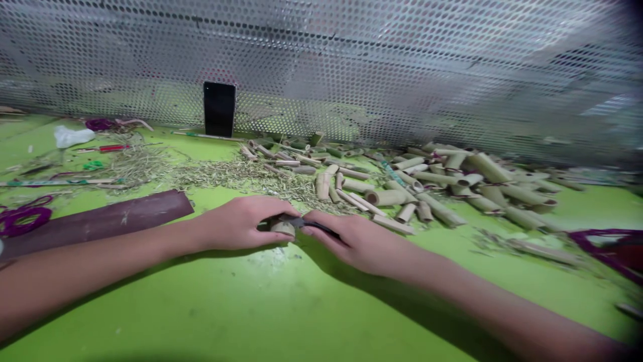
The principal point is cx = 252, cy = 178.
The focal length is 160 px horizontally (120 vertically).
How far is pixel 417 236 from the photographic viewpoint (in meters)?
0.27

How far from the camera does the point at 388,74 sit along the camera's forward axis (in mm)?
324

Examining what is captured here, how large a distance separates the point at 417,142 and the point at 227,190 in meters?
0.60

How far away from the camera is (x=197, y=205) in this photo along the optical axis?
0.884ft

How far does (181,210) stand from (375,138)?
57.9cm

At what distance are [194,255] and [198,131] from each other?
40.7 centimetres

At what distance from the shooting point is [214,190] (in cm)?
30.0

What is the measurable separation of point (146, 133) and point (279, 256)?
1.613 feet

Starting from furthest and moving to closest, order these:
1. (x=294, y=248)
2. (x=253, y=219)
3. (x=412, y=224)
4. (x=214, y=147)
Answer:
(x=214, y=147)
(x=412, y=224)
(x=294, y=248)
(x=253, y=219)

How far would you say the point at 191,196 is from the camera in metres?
0.28

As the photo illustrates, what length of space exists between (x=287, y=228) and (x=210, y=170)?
0.21 m

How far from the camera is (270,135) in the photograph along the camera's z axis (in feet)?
1.50

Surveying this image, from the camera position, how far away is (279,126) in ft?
1.53

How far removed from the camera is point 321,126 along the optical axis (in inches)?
17.60

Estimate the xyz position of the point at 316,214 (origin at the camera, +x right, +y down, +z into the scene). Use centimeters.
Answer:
(8.7, 6.4, 21.6)

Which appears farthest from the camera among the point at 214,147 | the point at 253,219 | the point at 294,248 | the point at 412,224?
the point at 214,147

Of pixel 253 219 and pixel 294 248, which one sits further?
pixel 294 248

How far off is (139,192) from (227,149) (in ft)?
0.75

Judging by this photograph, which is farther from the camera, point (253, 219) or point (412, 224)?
point (412, 224)

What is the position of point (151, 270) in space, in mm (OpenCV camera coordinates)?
(-115, 140, 183)

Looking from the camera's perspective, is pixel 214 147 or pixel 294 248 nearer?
pixel 294 248

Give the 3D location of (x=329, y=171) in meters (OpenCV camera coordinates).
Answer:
(0.177, -0.021, 0.366)

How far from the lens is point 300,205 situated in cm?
29.1
